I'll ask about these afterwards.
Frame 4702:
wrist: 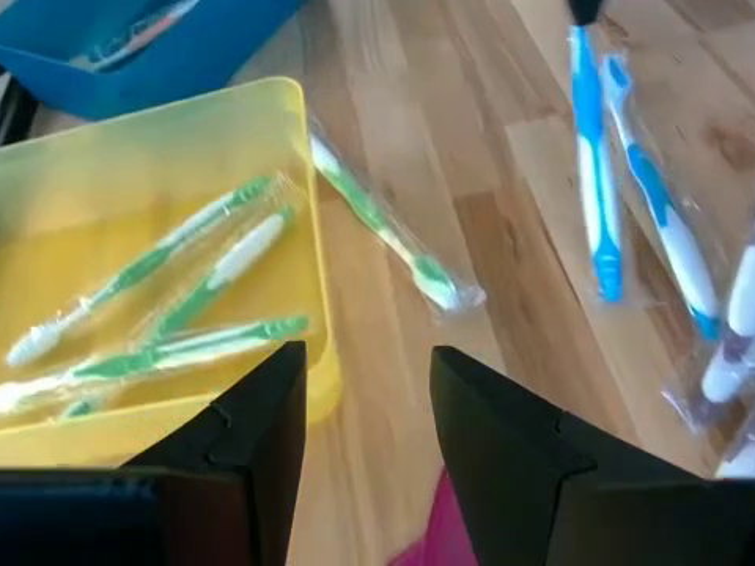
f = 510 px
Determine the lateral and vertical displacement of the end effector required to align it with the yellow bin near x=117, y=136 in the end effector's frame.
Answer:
13.5 cm to the left; 3.7 cm up
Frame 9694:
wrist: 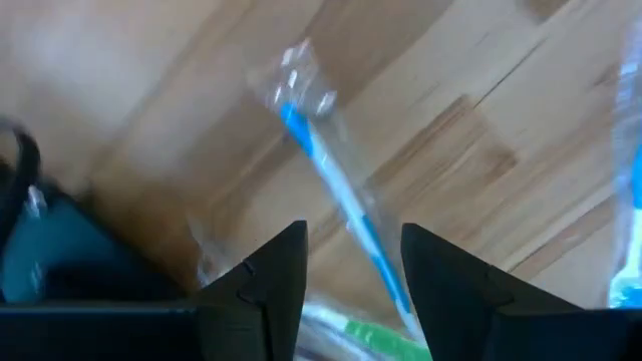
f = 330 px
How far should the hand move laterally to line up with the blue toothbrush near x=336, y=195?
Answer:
0.4 cm to the left
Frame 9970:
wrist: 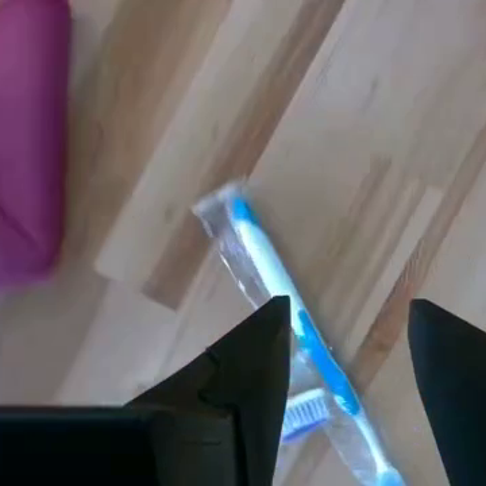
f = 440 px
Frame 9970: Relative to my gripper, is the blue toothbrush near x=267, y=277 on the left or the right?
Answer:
Left
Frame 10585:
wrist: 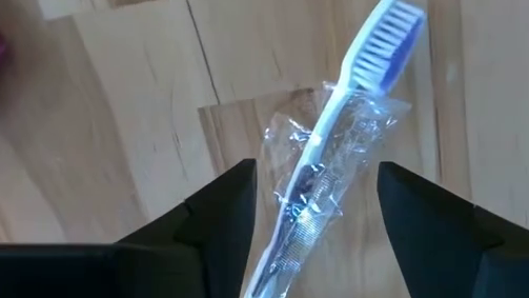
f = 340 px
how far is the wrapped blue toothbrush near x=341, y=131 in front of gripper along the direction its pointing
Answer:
Approximately 2.6 cm
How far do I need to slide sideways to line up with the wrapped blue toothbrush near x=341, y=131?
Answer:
1.0 cm to the right
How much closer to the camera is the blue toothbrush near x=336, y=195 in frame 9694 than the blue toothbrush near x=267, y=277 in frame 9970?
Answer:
5.4 cm
